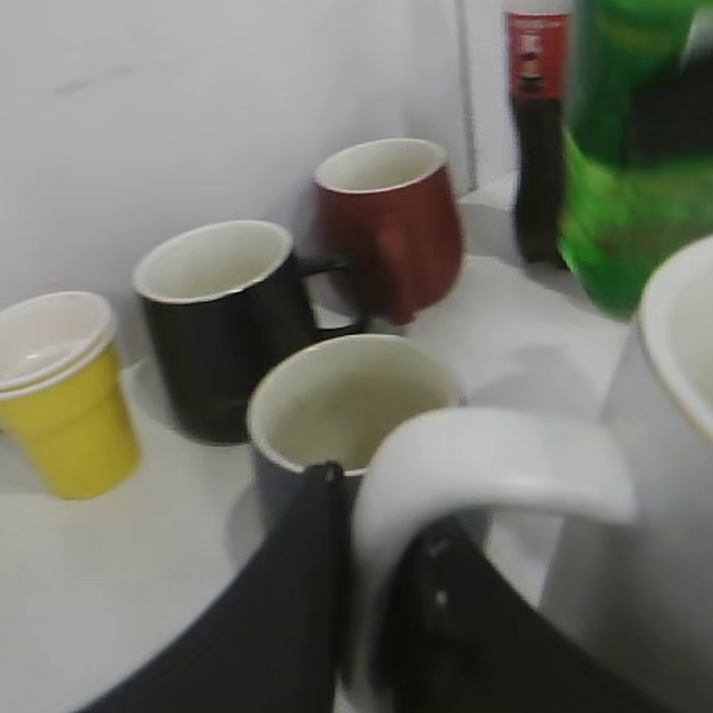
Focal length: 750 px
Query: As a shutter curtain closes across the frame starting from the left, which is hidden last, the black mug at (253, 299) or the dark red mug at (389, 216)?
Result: the dark red mug
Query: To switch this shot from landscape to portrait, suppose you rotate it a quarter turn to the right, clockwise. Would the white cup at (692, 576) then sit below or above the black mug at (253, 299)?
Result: below
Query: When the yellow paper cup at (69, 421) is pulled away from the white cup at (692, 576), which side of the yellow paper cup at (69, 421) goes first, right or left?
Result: left
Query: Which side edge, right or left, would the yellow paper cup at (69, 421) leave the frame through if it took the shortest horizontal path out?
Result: left
